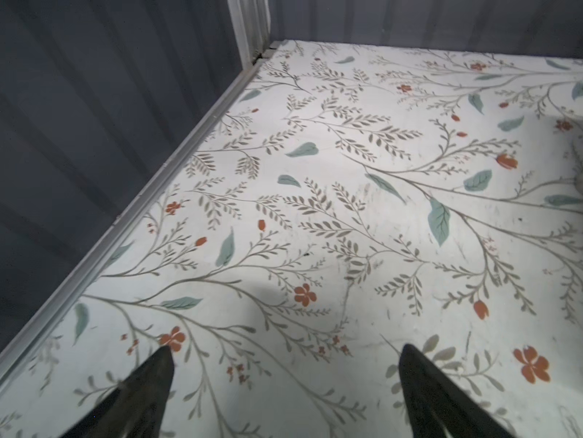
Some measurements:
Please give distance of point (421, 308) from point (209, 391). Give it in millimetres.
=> ~136 mm.
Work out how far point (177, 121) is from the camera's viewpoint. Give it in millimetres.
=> ~329 mm.
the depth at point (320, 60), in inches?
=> ~13.1 in.
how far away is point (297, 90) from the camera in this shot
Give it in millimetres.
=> ~300 mm.
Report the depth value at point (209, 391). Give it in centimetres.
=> ~14.2 cm.
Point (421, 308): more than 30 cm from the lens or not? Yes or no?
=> No.
